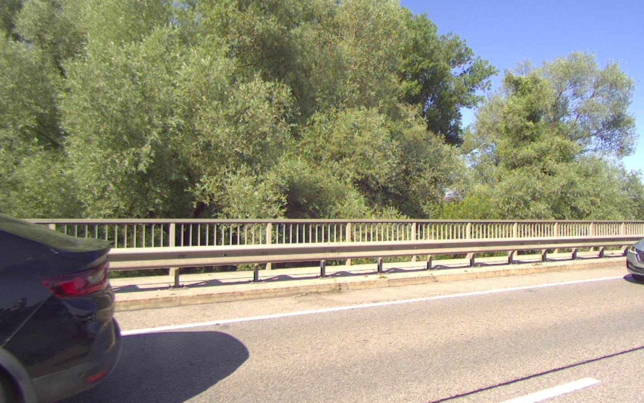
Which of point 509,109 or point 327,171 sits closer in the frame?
point 327,171

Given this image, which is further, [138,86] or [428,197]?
[428,197]

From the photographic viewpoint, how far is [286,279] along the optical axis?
8000 millimetres

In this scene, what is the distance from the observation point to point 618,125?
107 feet

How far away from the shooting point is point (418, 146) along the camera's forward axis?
2299 cm

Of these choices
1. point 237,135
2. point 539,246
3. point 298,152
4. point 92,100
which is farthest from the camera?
point 298,152

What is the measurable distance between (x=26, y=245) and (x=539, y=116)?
33.0 m

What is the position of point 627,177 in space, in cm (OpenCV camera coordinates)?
(2180, -163, 3146)

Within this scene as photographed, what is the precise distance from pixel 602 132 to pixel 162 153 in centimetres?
3387

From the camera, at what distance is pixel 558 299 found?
7.51m

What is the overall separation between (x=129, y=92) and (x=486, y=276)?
929 centimetres

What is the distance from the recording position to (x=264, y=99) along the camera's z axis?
12912 millimetres

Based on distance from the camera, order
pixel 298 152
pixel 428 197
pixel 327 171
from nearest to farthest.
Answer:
1. pixel 327 171
2. pixel 298 152
3. pixel 428 197

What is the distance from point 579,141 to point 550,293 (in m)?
30.0

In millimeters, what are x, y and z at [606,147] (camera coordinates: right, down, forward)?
(22048, -4022, 34289)

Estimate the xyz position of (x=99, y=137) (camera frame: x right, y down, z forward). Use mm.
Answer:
(-5124, -1410, 10373)

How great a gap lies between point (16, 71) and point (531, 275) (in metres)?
15.2

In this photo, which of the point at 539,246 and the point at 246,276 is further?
the point at 539,246

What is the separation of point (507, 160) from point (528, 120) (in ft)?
8.88

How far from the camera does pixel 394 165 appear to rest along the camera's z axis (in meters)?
20.5

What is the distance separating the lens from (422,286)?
8.48 m

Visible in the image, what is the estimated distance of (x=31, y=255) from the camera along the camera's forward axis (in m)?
2.64

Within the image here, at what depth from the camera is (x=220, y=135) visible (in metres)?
11.4
